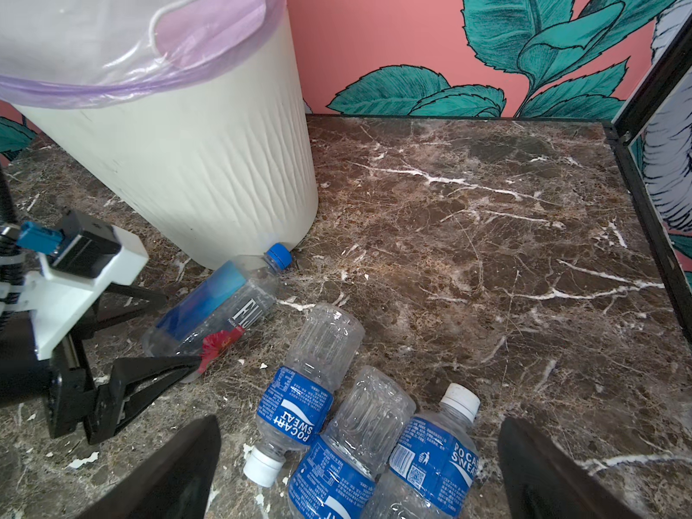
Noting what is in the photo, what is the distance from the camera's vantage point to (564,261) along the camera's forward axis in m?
0.367

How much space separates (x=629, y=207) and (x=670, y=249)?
0.095 metres

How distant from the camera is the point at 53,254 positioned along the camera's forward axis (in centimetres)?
19.1

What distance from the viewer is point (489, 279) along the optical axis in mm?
366

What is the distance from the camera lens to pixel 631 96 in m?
0.482

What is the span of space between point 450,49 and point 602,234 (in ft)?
1.172

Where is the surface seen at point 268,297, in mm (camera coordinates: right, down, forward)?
(-97, 46, 373)

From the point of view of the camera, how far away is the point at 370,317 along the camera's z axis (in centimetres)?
35.8

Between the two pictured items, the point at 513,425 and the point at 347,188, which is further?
the point at 347,188

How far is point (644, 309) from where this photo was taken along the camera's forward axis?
0.324m

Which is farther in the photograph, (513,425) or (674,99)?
(674,99)

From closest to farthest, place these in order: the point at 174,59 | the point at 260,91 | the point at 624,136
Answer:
the point at 174,59 < the point at 260,91 < the point at 624,136

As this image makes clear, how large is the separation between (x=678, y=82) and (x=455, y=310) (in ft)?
1.604

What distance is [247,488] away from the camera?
0.936 ft

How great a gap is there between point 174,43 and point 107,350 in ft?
1.171

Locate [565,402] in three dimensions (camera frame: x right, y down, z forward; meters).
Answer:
(0.227, 0.138, 0.287)

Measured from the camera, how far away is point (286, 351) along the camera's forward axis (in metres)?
0.351

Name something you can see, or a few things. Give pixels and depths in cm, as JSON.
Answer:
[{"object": "marble tabletop", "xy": [484, 224], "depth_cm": 40.9}, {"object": "blue-label bottles", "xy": [336, 481], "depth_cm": 22.7}]
